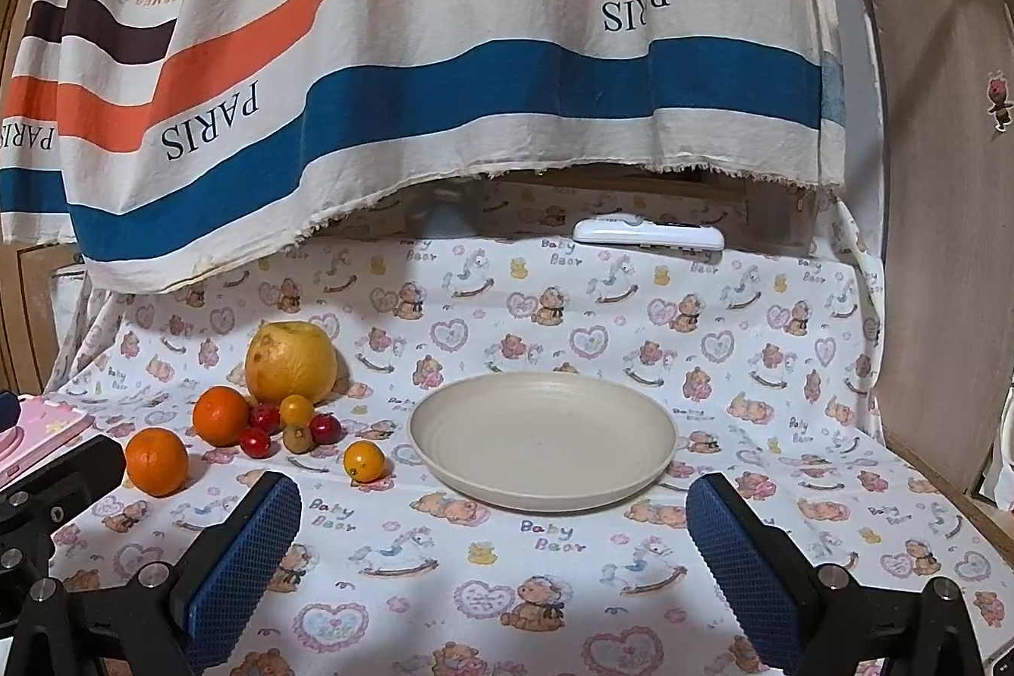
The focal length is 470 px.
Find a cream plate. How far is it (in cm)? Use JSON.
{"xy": [538, 443], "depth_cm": 34.2}
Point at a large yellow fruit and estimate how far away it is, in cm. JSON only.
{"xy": [290, 357], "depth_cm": 37.3}
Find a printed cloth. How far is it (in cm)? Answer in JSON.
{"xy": [277, 29], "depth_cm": 33.5}
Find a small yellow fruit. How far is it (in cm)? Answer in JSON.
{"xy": [362, 460], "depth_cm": 28.9}
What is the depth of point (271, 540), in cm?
8.5
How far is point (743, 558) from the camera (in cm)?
7.4
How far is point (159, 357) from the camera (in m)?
0.461
